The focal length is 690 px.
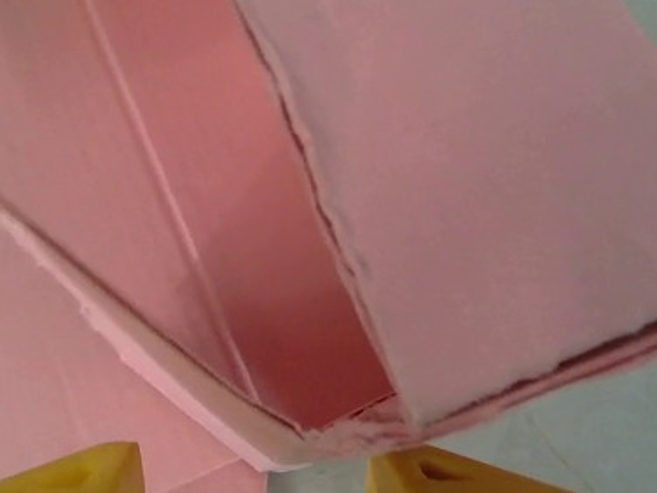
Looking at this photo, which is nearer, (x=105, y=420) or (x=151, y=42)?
(x=105, y=420)

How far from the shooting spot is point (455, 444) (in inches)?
6.36

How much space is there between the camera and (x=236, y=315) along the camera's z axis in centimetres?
16.3

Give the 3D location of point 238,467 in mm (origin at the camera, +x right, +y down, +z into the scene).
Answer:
(-21, 50, 156)

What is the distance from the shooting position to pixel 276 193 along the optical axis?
6.65 inches

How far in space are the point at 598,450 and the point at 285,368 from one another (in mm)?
72

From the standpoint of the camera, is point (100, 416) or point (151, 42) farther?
point (151, 42)

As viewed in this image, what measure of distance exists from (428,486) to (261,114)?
0.386ft

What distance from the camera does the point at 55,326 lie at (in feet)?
0.522

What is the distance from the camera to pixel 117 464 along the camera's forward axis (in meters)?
0.080

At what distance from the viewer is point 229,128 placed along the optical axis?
0.173 meters

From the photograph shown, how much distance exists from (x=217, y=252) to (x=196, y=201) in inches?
0.55

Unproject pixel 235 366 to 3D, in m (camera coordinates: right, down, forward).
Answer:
(-0.022, 0.028, 0.160)

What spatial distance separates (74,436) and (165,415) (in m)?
0.022

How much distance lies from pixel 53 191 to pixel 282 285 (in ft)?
0.205

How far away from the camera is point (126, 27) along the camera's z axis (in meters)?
0.177

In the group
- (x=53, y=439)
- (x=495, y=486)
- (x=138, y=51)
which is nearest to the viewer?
(x=495, y=486)

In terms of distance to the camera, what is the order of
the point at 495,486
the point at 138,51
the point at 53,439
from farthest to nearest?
the point at 138,51, the point at 53,439, the point at 495,486

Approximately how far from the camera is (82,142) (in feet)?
0.556

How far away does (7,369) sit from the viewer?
15.6 centimetres

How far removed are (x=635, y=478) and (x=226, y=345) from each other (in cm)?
9.6

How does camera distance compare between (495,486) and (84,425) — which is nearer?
(495,486)

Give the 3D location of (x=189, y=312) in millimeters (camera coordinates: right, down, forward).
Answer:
(-33, 16, 163)
